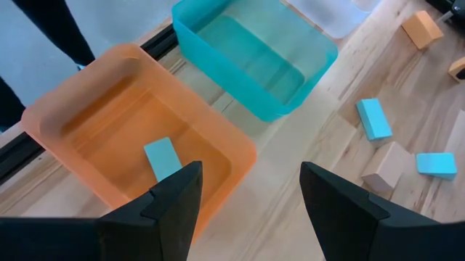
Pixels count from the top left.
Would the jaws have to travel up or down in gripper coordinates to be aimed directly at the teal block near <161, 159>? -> Move the gripper down.
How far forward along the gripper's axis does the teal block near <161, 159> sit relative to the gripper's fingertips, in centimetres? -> About 13.5 centimetres.
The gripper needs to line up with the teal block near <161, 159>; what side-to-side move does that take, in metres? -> Around 0.090 metres left.
